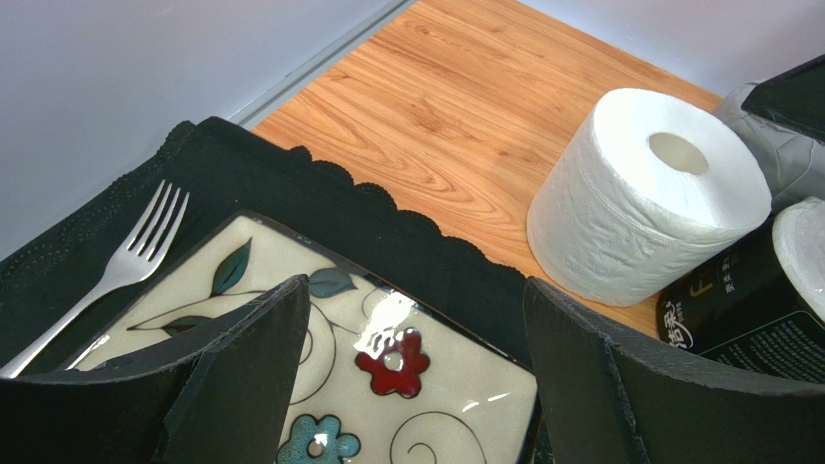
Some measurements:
right or left: gripper position relative to the flowered plate at (446,387) in the photo?
(A) left
(B) right
=> (A) left
The flowered plate at (446,387) stays put; if you carried the black-wrapped roll at (735,310) there, would you move it right or left across the image?
(A) right
(B) left
=> (B) left
The flowered plate at (446,387) doesn't move. Which direction in the frame, up or down, does the black-wrapped roll at (735,310) have to travel to reach it?
(A) up
(B) down
=> (B) down
